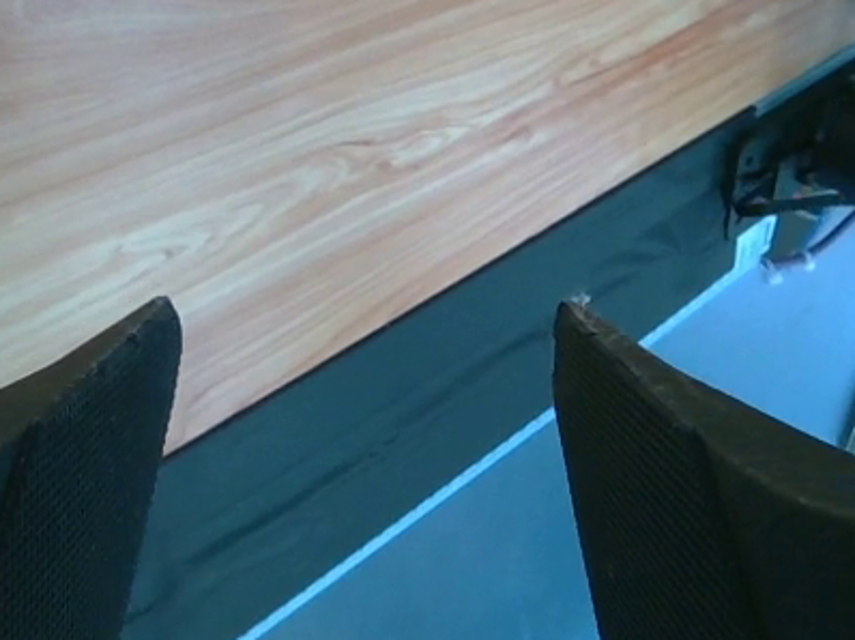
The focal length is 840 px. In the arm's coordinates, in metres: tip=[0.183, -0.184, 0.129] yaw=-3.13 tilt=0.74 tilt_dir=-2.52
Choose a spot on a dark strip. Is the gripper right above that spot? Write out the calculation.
Dark strip: pixel (484, 353)
Where the gripper would land: (104, 119)
Offset right in the image ~ 0.166 m
Offset up in the image ~ -0.156 m
Image right, in the arm's axes = (cos(yaw), sin(yaw)) = (cos(-3.13), sin(-3.13)) = (-1.000, -0.012)
Image up, in the arm's axes = (-sin(yaw), cos(yaw)) = (0.012, -1.000)
Move = offset right * image right + offset up * image up = 0.166 * (-1.000, -0.012) + (-0.156) * (0.012, -1.000) = (-0.168, 0.154) m
New position = tip + move = (0.183, -0.184) + (-0.168, 0.154) = (0.015, -0.030) m
Length of the move = sqrt((-0.168)**2 + 0.154**2) = 0.228 m
Lined up (within 0.02 m)? 0.228 >= 0.02, so no
